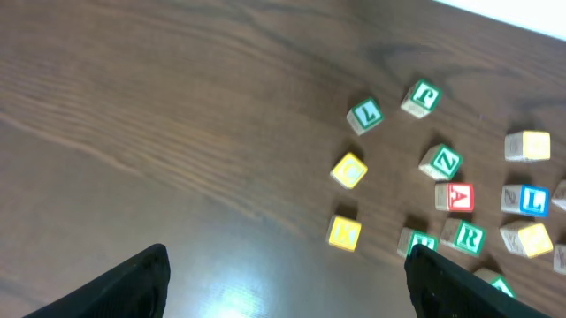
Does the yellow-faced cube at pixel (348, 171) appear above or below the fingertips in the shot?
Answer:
The yellow-faced cube at pixel (348, 171) appears above the fingertips in the shot.
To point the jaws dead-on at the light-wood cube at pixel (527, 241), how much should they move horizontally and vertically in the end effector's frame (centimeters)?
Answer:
It's 26.7 cm right and 14.6 cm down in the gripper's frame.
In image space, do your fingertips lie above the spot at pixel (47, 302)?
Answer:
Yes.
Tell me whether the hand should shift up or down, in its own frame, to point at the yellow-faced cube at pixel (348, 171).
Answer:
Move down.
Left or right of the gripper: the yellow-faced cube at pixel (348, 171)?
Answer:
Pretty sure it's right.
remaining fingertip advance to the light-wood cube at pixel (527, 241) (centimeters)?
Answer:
17.1 cm or so.
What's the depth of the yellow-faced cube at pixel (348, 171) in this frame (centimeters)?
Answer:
Roughly 32.8 cm from the viewpoint.
